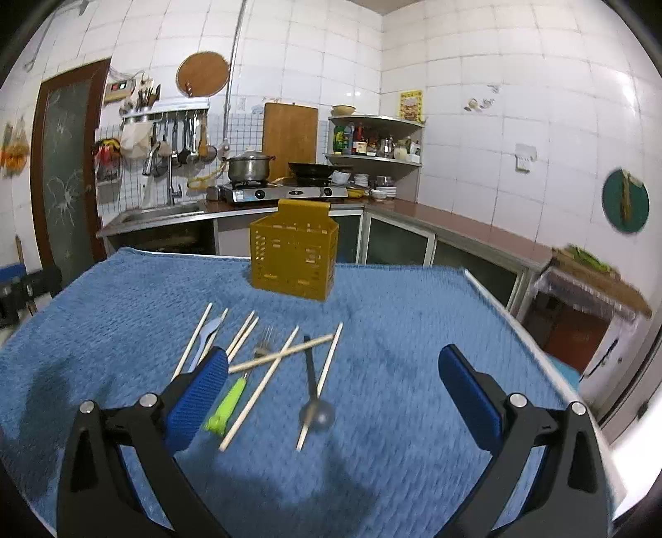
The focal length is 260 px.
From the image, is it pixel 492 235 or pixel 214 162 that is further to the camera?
pixel 214 162

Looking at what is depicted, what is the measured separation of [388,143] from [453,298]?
156.6cm

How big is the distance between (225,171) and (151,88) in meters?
0.833

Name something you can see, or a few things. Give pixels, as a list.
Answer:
- steel gas stove (286, 193)
- red-brown l-shaped countertop (468, 228)

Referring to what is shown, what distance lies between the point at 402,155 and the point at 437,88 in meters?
0.655

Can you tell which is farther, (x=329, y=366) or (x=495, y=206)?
(x=495, y=206)

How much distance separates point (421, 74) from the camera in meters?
1.511

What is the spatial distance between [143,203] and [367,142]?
1685 mm

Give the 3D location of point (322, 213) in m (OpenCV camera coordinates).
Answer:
(-0.018, -0.114, 0.485)

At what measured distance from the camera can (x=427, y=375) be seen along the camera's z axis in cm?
30.9

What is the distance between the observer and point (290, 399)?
265mm

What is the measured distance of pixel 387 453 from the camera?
0.670ft

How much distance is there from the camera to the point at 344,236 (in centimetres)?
159.9

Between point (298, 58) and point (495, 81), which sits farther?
point (298, 58)

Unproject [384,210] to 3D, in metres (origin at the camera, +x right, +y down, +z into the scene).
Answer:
(0.307, -0.360, 1.442)

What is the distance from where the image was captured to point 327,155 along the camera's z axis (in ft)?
6.257

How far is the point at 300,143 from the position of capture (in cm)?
174.0

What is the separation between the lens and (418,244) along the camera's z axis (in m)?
1.285
